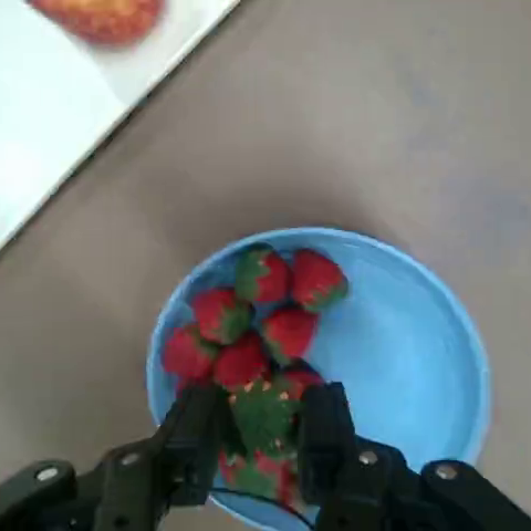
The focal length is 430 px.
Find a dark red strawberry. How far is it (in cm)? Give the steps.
Position in the image: (319, 279)
Endpoints: (319, 311), (321, 255)
Size in pixels = √((321 - 319)² + (311 - 255)²) = 56 px
True size ≈ 3.1 cm
Distance = focal length × true size / size in pixels = 430 × 3.1 / 56 = 23.8 cm
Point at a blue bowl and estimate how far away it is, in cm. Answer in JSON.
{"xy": [403, 347], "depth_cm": 25.7}
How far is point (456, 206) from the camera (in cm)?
24.1
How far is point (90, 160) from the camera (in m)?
0.258
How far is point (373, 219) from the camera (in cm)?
24.7
